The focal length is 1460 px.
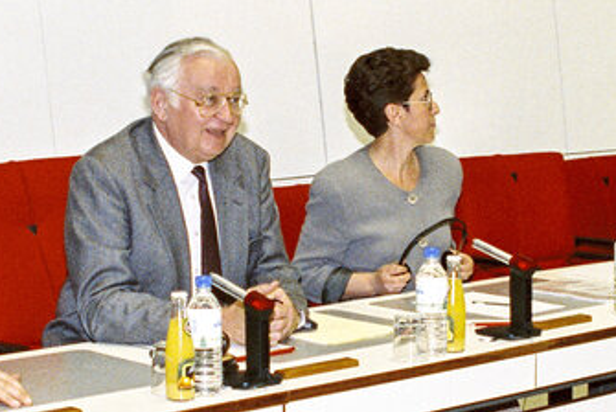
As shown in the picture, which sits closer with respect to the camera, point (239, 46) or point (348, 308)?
point (348, 308)

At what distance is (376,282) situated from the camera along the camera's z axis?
12.3 feet

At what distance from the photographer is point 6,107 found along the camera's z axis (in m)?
4.60

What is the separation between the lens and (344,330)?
3153 mm

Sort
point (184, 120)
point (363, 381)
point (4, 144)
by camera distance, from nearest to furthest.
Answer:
1. point (363, 381)
2. point (184, 120)
3. point (4, 144)

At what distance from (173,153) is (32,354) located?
2.18ft

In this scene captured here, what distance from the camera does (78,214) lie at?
10.8ft

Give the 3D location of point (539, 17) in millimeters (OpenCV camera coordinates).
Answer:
(952, -774, 5980)

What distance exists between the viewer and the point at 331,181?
390 centimetres

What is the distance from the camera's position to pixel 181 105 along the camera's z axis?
330 centimetres

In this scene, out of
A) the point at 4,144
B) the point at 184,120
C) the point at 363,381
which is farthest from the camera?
the point at 4,144

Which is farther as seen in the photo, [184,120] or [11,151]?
[11,151]

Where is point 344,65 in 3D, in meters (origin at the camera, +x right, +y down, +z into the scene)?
(0.14, -0.52, 5.42)

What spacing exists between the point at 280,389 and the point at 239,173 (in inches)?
40.2

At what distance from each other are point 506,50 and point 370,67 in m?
2.07

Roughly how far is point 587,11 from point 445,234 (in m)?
2.40

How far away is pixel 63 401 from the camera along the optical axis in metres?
2.50

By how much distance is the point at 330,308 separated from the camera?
3.44m

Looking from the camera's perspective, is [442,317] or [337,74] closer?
[442,317]

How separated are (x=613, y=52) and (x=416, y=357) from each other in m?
3.63

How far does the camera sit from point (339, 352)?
291 centimetres

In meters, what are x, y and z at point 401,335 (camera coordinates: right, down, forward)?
(0.19, 0.26, 2.99)

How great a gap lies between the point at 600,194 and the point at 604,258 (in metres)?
0.72
